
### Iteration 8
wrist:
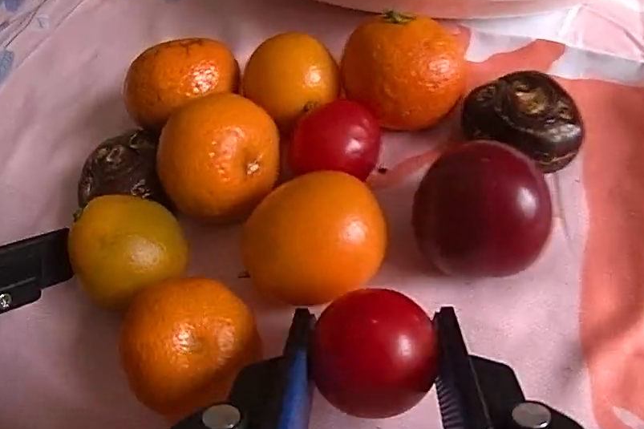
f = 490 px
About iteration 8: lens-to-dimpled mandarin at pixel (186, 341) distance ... 11 cm

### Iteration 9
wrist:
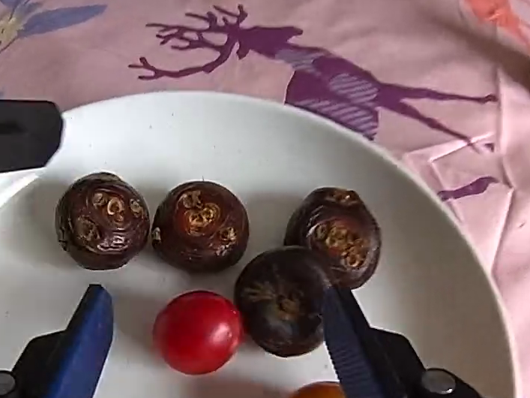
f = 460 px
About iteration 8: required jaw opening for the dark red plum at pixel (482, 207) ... 4 cm
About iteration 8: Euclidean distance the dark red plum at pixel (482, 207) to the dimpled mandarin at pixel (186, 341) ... 8 cm
